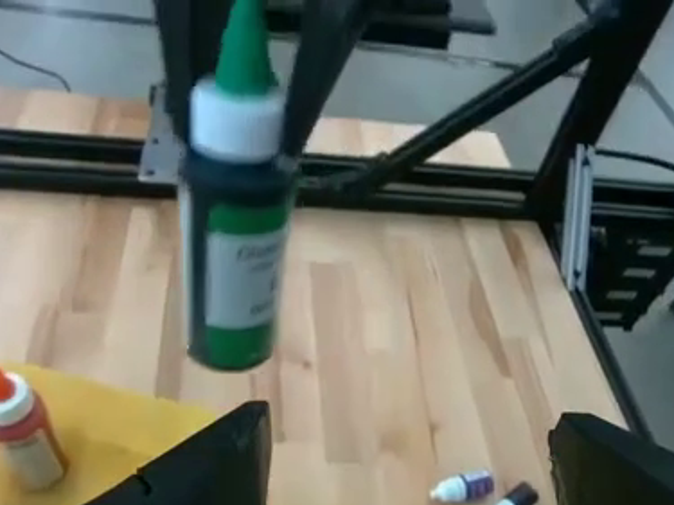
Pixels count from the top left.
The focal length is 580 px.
(1) What offset, measured in the gripper's frame, separates the fingertips from the green bottle @ (x=238, y=182) (centimeters)? A rough figure will do. Spell it out.
Solution: left: five centimetres, up: four centimetres, forward: seven centimetres
(2) The red bottle @ (x=9, y=405): still ahead of the fingertips after they advance 28 centimetres in the direction they face? True or false?
Solution: false
(3) Check: the red bottle @ (x=9, y=405) lies to the left of the end effector? True or false?
Solution: true
